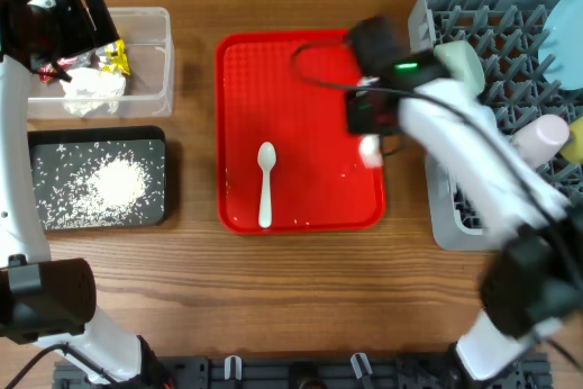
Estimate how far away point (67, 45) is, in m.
0.61
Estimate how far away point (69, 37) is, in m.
0.60
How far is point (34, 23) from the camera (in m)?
0.49
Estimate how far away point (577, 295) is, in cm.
46.4
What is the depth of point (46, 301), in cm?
43.0
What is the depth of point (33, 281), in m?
0.41
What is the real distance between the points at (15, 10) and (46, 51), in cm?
11.1
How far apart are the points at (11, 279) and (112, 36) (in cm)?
34.0
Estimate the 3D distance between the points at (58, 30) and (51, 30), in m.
0.02
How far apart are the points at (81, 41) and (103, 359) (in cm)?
37.5
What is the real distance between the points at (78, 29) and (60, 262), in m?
0.30
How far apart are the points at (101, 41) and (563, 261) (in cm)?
56.7
